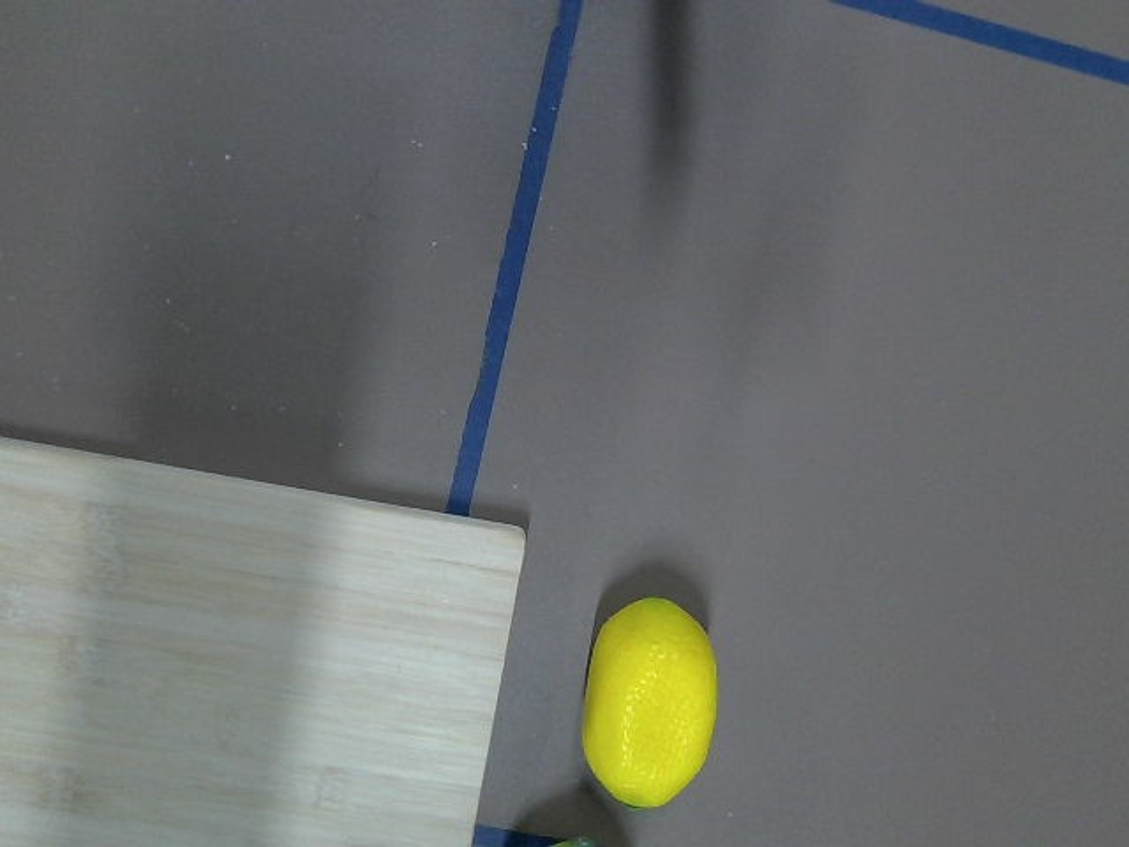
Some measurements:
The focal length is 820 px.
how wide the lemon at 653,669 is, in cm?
5 cm.
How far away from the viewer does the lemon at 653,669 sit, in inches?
13 in.
